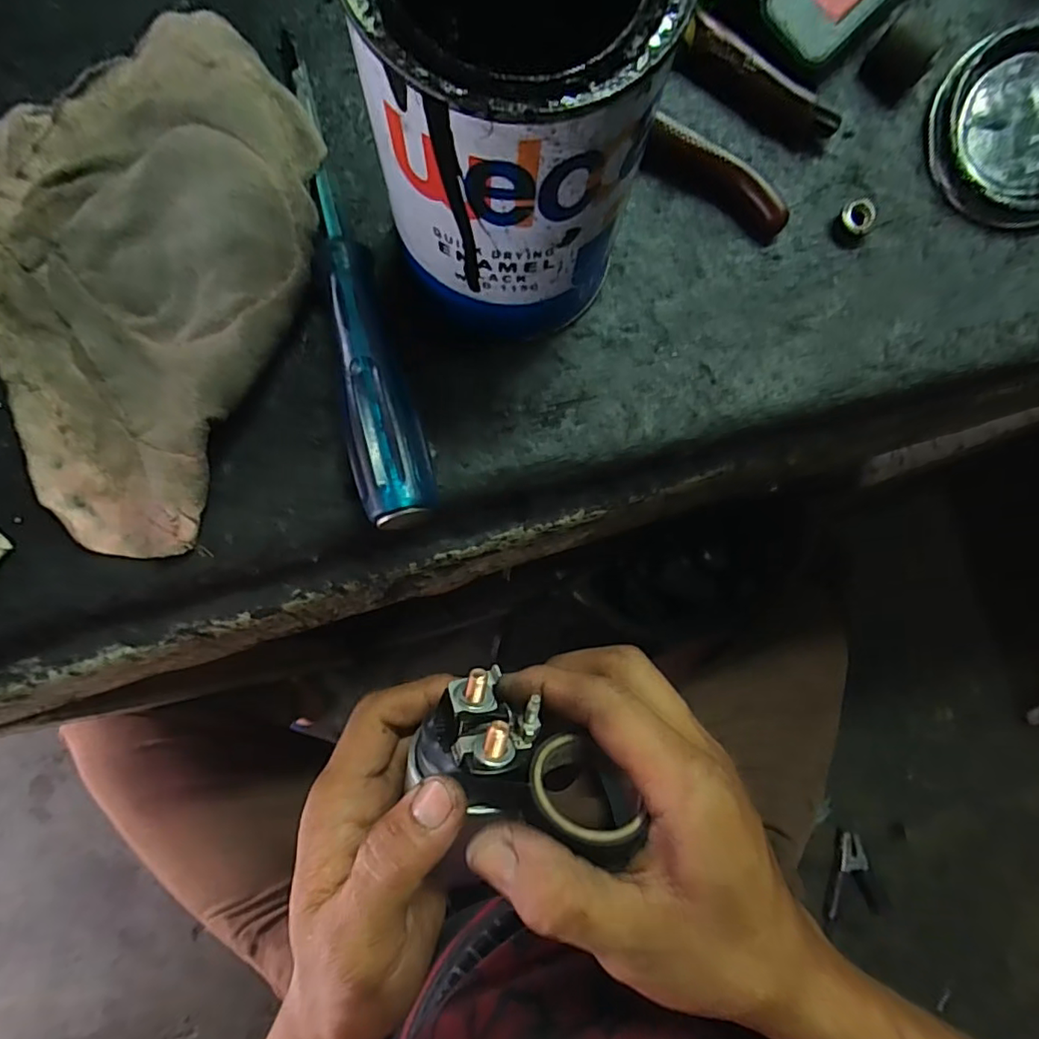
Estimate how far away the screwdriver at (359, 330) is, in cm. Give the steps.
Edge pixels: (291, 67), (406, 525)
Real size parallel to the image plane ≈ 17.2 cm
Size in pixels = sqrt((406 - 291)^2 + (525 - 67)^2) = 472 px
Focal length ≈ 570 px
Depth = focal length * real size / size in pixels = 570 * 17.2 / 472 = 20.8 cm
